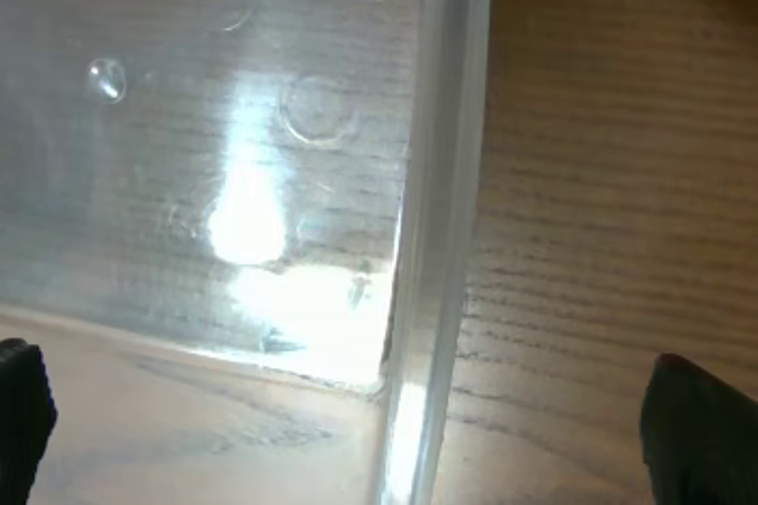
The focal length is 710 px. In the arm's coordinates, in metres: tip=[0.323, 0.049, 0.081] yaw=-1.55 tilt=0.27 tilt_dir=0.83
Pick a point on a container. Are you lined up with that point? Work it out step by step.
Container: at (70, 20)
Spot straight below the gripper: (408, 196)
Offset right in the image: about -0.095 m
Offset up in the image: about 0.044 m
Image right, in the arm's axes = (cos(yaw), sin(yaw)) = (cos(-1.55), sin(-1.55)) = (0.021, -1.000)
Image up, in the arm's axes = (-sin(yaw), cos(yaw)) = (1.000, 0.021)
Move = offset right * image right + offset up * image up = -0.095 * (0.021, -1.000) + 0.044 * (1.000, 0.021) = (0.042, 0.096) m
Goal = tip + move = (0.323, 0.049) + (0.042, 0.096) = (0.365, 0.145) m
Length of the move = sqrt(0.042^2 + 0.096^2) = 0.105 m
Lined up (within 0.02 m)? 0.105 >= 0.02, so no
